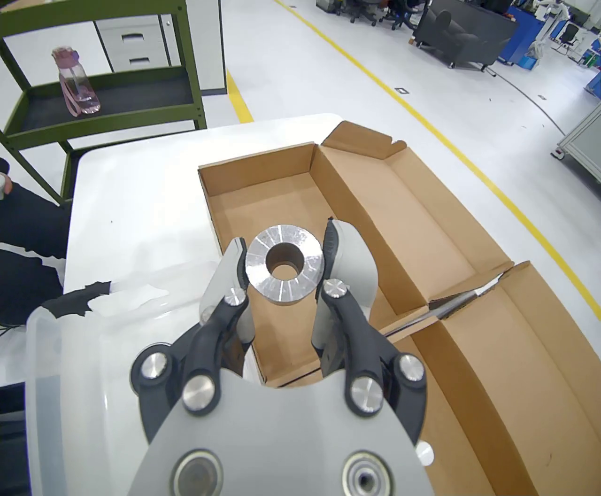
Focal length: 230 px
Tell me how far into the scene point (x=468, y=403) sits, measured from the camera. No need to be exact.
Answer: around 24 cm
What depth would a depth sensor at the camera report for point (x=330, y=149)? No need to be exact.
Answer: around 41 cm
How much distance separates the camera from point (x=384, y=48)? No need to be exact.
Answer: around 253 cm
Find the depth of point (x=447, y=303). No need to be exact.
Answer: around 26 cm
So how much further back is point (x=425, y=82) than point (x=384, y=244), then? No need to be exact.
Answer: around 182 cm
